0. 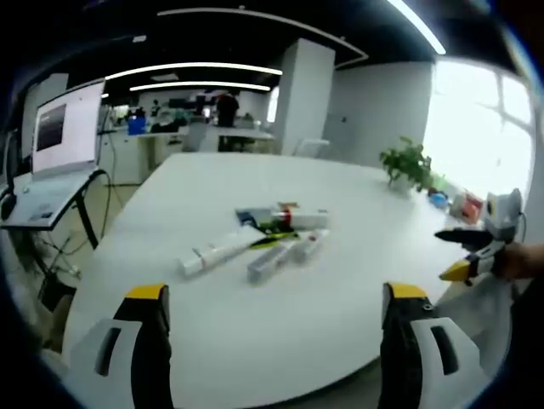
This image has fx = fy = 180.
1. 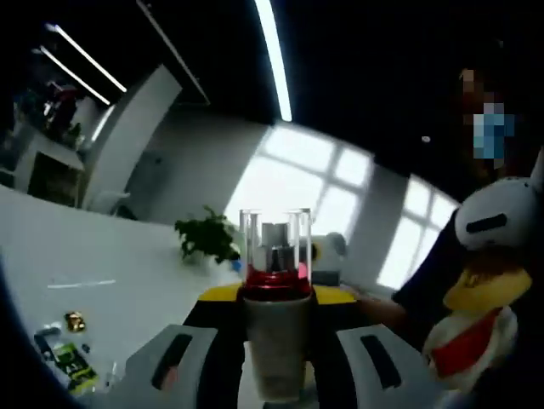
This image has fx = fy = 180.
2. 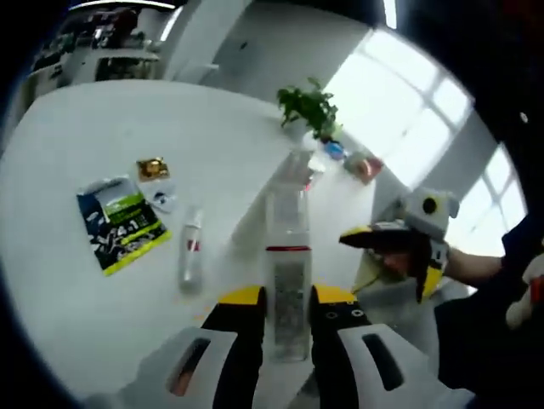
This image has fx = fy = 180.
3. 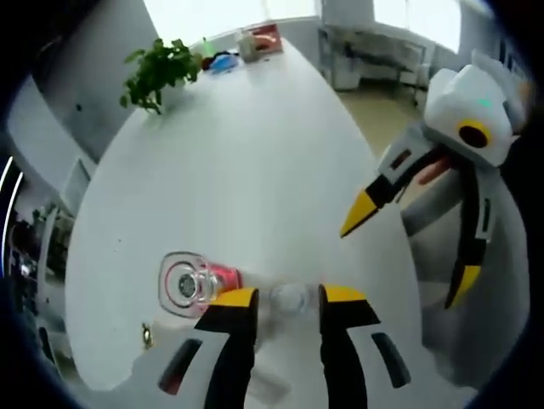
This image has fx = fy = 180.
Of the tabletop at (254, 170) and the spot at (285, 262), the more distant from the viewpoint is the tabletop at (254, 170).
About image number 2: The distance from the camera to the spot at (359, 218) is 0.66 meters.
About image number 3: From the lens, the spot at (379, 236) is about 0.23 meters away.
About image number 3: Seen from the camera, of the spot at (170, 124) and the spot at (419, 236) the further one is the spot at (170, 124).
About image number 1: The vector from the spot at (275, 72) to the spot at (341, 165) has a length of 1.61 meters.
